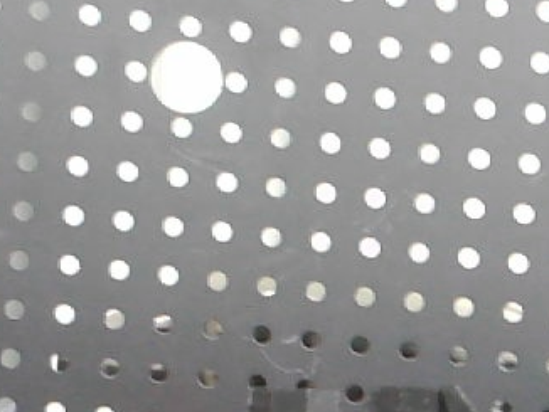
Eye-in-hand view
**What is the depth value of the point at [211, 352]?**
About 27.3 centimetres

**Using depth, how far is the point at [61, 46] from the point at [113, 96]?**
About 2.3 centimetres

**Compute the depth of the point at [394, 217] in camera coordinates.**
About 26.6 centimetres

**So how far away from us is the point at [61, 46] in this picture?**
About 27.6 centimetres

